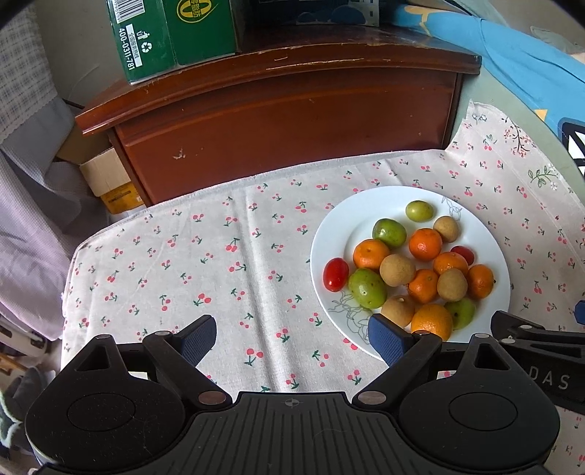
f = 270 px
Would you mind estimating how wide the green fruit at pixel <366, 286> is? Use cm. I'd estimate 2.7 cm.
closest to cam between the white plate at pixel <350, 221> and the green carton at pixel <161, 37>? Going with the green carton.
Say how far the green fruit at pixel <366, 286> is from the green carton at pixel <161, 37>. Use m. Best guess: 0.285 m.
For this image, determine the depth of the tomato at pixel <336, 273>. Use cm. About 22.2 cm.
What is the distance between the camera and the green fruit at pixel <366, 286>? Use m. The green fruit at pixel <366, 286> sits about 0.211 m away.
